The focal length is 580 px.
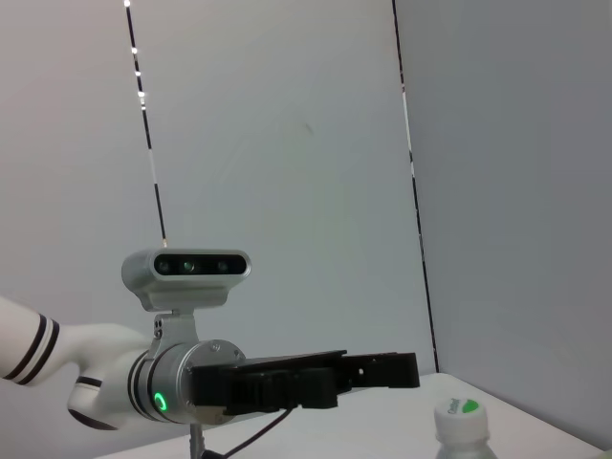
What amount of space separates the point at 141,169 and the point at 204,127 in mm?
111

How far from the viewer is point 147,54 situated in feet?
2.759

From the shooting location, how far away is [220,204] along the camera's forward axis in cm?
87.8

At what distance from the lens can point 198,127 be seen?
86.5cm

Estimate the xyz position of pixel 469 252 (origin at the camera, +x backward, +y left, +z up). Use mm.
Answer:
(-848, -229, -32)

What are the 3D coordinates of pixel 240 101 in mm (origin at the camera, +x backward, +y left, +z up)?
(-881, 109, 196)

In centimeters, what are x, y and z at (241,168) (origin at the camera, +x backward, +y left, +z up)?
(-88.5, 10.9, 9.5)

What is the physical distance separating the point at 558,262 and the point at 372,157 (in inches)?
14.29

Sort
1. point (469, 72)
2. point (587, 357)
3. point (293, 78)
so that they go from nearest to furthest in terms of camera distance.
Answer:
point (587, 357) < point (469, 72) < point (293, 78)

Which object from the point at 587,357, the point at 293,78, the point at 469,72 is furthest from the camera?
the point at 293,78

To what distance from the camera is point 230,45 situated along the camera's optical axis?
0.874m

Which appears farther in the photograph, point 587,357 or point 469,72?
point 469,72

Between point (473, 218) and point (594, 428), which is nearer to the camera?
point (594, 428)

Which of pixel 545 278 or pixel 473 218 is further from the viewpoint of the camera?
pixel 473 218

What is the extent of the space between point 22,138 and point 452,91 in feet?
1.964

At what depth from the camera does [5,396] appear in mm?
804

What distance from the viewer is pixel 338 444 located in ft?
2.417

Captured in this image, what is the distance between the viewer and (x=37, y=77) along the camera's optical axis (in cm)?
80.0

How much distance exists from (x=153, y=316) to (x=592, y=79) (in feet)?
2.106

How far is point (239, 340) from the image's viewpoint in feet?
2.934

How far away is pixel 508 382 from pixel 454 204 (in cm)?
26.2

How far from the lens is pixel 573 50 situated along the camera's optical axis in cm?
60.8

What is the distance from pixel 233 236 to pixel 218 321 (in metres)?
0.132
